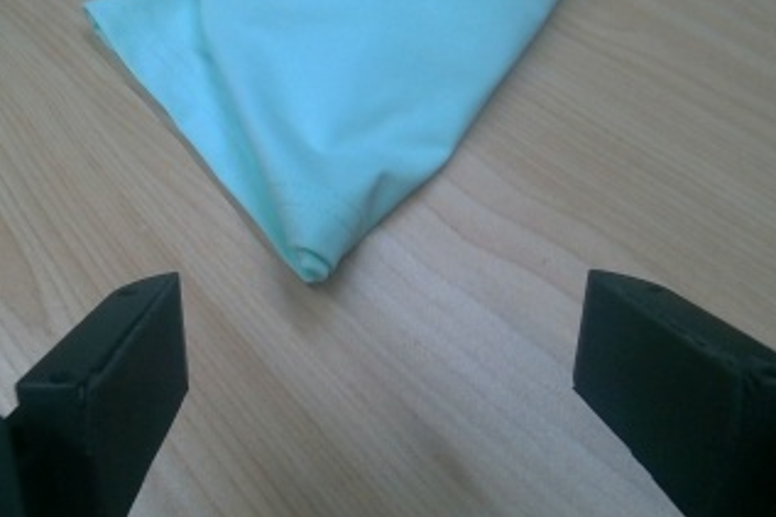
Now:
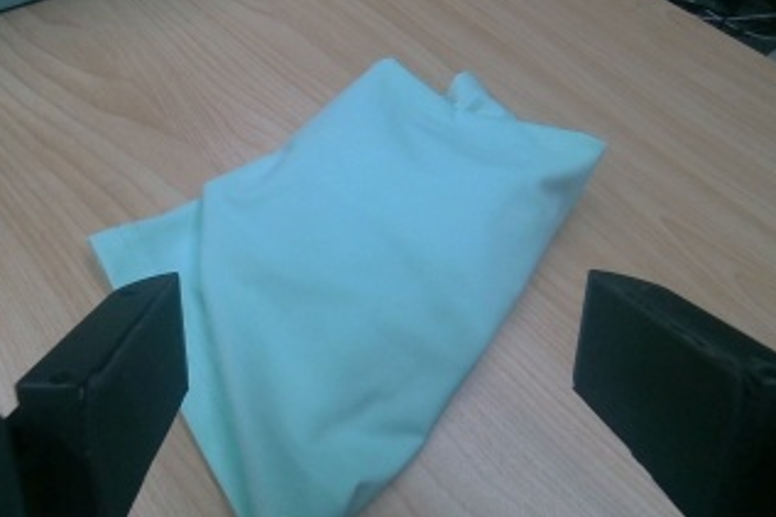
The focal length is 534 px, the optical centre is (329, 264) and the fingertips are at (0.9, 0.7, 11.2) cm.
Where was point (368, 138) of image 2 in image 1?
out of view
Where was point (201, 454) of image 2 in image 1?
[217, 179]
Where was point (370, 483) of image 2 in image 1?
[395, 178]
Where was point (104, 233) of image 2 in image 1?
[99, 1]
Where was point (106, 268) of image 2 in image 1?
[104, 30]
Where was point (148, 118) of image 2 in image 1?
out of view
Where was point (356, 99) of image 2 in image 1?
out of view
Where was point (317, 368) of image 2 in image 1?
[330, 89]
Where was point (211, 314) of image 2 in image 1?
[220, 65]
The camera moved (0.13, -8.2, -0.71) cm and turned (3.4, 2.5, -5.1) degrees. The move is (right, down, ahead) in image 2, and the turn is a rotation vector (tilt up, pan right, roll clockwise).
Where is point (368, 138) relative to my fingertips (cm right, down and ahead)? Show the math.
Match in image 1: out of view, so can't triangulate
Estimated depth: about 22.3 cm
Right of the camera = (x - centre x) * depth / focal length = (368 - 329) * 22.3 / 534 = 1.6 cm
Down from the camera = (y - centre y) * depth / focal length = (138 - 264) * 22.3 / 534 = -5.3 cm
From the fingertips = (right, down, depth) - fingertips = (1.6, -5.3, 22.3) - (0.9, 0.7, 11.2) = (0.7, -6.0, 11.1) cm
Would closing now pinch that exact spot? no
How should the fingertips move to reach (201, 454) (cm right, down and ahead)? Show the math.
Match in image 1: (217, 179)
Lens distortion: small
Corrected for the turn = (217, 179) rotated by (-3.4, -2.5, 5.1) degrees = (200, 200)
Shift in y = 200 - 454 = -254 px
Pixels from centre = 200 - 264 = -64 px
Depth = (focal length * move down - pixels from centre * move ahead) / shift = (534 * (-8.2) - (-64) * (-0.71)) / (-254) = (-4378.8 - 45.44) / (-254) = -4424.24 / (-254) = 17.4 cm
Right of the camera = (x - centre x) * depth / focal length = (201 - 329) * 17.4 / 534 = -4.2 cm
Down from the camera = (y - centre y) * depth / focal length = (454 - 264) * 17.4 / 534 = 6.2 cm
From the fingertips = (right, down, depth) - fingertips = (-4.2, 6.2, 17.4) - (0.9, 0.7, 11.2) = (-5.1, 5.5, 6.2) cm
Would closing now pinch that exact spot? no
